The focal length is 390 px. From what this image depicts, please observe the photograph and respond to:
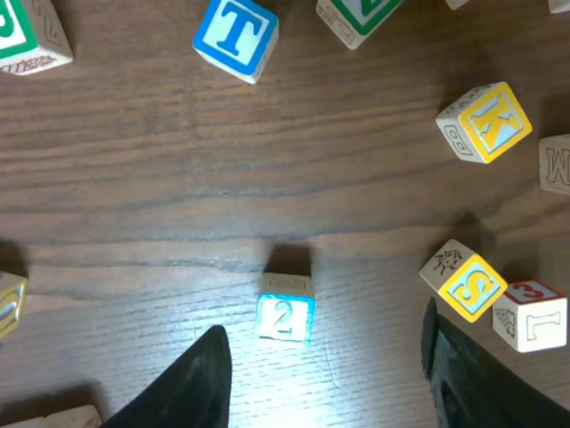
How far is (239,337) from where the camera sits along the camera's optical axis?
0.237 metres

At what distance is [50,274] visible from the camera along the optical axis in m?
0.228

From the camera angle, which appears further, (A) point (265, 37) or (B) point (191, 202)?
(B) point (191, 202)

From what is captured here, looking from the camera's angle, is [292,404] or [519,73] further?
[292,404]

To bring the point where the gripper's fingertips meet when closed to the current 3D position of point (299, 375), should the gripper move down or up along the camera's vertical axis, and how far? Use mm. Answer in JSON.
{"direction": "down", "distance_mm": 67}

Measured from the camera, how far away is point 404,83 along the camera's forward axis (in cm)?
20.7

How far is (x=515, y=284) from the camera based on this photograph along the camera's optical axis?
8.90 inches

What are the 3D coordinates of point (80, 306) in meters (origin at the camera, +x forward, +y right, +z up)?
(0.232, -0.117, -0.053)

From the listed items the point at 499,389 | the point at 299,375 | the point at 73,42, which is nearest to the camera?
the point at 499,389

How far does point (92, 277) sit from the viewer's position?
0.749ft

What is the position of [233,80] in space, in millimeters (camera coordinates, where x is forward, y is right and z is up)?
(207, -27, 71)

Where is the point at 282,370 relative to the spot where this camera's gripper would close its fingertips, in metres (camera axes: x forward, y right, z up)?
(0.147, -0.009, -0.063)

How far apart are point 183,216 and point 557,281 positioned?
0.770 feet

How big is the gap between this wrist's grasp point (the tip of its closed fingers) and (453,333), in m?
0.033

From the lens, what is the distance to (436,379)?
85 millimetres

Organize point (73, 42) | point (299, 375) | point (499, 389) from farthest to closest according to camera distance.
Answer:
point (299, 375), point (73, 42), point (499, 389)

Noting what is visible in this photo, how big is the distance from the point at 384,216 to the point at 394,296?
0.051m

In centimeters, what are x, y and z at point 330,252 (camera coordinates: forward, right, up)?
(22.6, 2.7, -2.3)

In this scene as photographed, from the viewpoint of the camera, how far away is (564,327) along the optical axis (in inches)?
8.07

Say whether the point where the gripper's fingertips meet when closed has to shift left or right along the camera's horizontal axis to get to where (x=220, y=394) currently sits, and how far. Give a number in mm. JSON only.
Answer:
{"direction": "left", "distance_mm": 23}

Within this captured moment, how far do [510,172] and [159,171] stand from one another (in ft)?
0.660

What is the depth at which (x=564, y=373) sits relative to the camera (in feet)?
0.805

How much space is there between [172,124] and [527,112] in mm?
200

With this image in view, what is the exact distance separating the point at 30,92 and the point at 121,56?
0.165ft

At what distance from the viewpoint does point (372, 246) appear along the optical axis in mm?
226

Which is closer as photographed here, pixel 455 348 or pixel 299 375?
pixel 455 348
